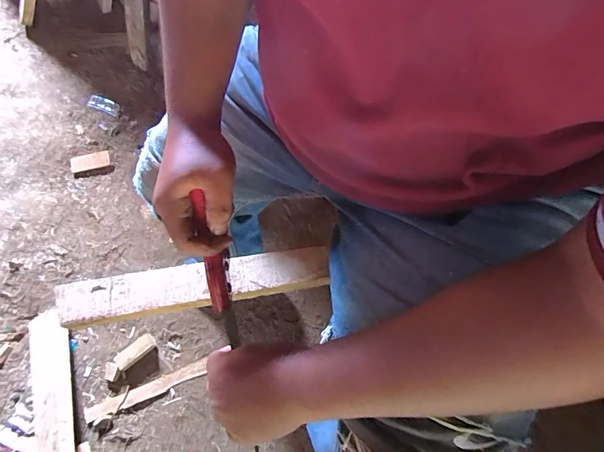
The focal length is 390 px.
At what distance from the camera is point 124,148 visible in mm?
1235

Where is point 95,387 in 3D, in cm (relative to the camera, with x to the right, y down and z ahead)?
(-55.5, 43.4, 104.9)

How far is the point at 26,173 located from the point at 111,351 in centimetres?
62.5

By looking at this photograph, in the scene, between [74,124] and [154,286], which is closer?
[154,286]

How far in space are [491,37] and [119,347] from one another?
1146 mm

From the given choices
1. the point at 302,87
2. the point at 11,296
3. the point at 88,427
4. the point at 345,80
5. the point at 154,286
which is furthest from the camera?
the point at 11,296

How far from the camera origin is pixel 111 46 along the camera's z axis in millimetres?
1316

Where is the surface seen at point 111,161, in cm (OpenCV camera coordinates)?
(-60.2, -20.6, 123.3)

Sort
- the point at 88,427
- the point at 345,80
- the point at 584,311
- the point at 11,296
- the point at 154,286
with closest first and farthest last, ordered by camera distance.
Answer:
the point at 584,311 → the point at 345,80 → the point at 154,286 → the point at 88,427 → the point at 11,296

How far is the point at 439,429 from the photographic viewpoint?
1.117 ft

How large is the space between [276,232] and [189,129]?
80.1 cm

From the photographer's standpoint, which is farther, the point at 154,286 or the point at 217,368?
the point at 154,286

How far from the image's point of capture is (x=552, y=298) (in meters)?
0.211

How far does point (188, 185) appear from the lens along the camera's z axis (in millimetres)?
348

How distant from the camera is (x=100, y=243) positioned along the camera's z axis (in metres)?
1.165

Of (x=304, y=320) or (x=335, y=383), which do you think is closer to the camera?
(x=335, y=383)

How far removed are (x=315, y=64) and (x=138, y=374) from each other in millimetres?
1035

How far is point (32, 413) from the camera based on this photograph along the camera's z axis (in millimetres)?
1018

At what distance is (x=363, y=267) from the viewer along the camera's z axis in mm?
393

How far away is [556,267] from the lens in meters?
0.219

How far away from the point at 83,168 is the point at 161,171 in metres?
1.042

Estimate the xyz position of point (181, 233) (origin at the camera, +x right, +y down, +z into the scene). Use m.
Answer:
(-0.109, 0.007, 0.353)

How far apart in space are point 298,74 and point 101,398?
1.074 m
